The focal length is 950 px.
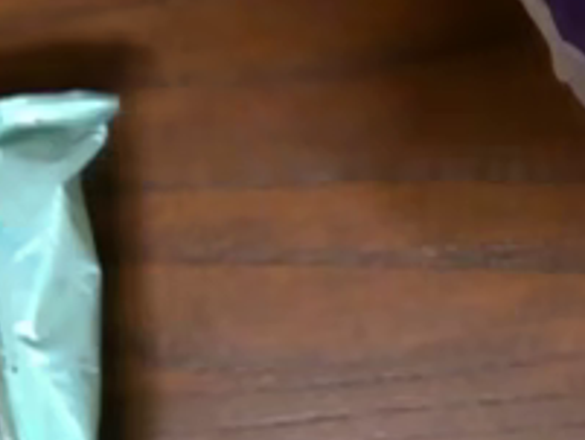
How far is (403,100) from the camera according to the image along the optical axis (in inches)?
6.56

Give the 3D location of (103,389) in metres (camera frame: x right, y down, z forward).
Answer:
(-0.037, 0.033, 0.179)

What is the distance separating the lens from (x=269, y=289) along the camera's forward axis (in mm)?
173

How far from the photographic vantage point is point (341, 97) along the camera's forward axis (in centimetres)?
16.9

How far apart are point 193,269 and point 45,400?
36 millimetres

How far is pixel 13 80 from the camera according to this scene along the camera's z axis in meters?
0.180

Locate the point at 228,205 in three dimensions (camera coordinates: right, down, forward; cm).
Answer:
(-1.2, -0.2, 17.3)

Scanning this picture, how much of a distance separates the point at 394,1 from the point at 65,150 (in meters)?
0.061

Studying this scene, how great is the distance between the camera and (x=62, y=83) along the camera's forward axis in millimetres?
178

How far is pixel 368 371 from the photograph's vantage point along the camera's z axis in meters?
0.170

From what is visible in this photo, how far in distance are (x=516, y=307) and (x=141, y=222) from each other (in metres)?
0.069

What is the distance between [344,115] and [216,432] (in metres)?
0.063

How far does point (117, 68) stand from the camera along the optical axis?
0.176 m

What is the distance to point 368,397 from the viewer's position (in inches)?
6.69

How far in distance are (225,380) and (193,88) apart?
0.176 feet

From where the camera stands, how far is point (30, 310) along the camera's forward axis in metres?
0.159

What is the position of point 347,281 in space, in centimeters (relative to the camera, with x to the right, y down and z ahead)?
(1.0, 1.1, 17.0)

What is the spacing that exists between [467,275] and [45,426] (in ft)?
0.257
